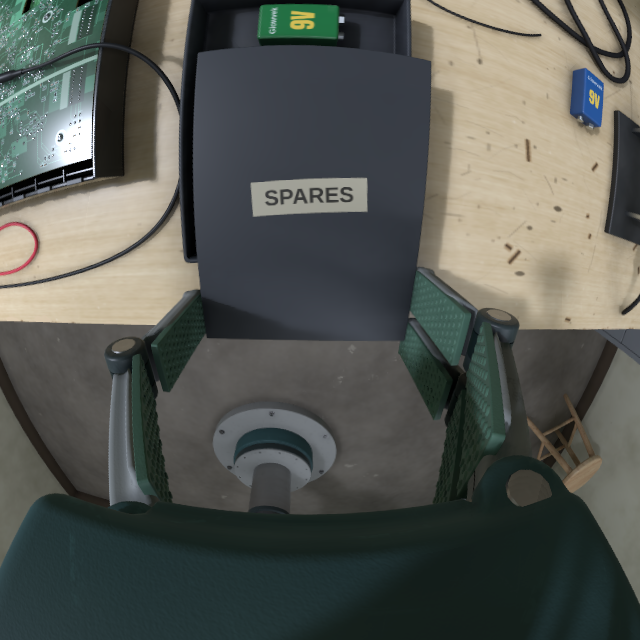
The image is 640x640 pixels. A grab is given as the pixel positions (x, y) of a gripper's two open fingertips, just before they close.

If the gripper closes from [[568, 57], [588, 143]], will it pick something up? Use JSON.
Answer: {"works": true}

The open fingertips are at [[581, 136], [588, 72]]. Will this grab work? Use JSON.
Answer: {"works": true}

